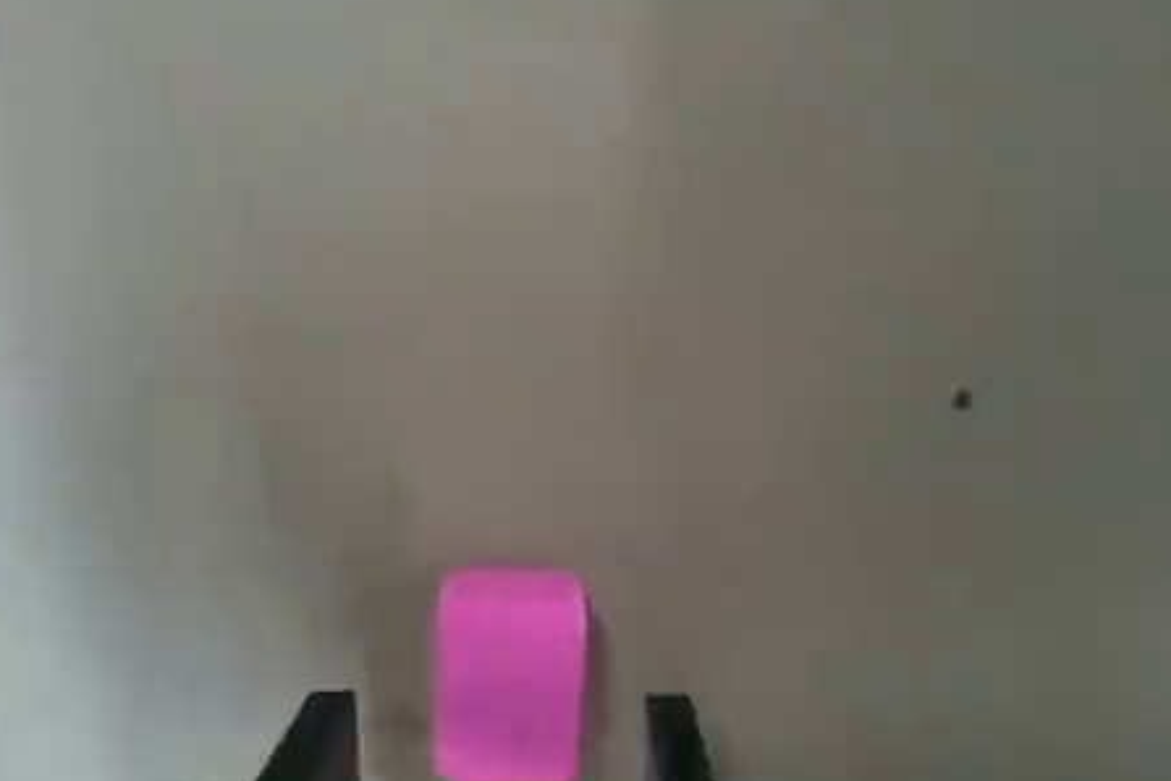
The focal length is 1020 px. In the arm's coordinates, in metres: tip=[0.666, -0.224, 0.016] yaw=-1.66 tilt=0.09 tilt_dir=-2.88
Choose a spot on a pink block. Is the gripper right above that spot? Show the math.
Pink block: at (509, 622)
Going straight down, the gripper lands at: (504, 728)
Error right in the picture ≈ 0.000 m
Error up in the picture ≈ 0.018 m
Picture right, in the arm's axes = (cos(yaw), sin(yaw)) = (cos(-1.66), sin(-1.66)) = (-0.089, -0.996)
Picture up, in the arm's axes = (-sin(yaw), cos(yaw)) = (0.996, -0.089)
Move = error right × picture right + error up × picture up = 0.000 × (-0.089, -0.996) + 0.018 × (0.996, -0.089) = (0.018, -0.002) m
Target = tip + move = (0.666, -0.224) + (0.018, -0.002) = (0.684, -0.226) m
Distance to move = √(0.018² + (-0.002)²) = 0.018 m
Lined up (within 0.02 m)? 0.018 < 0.02, so yes
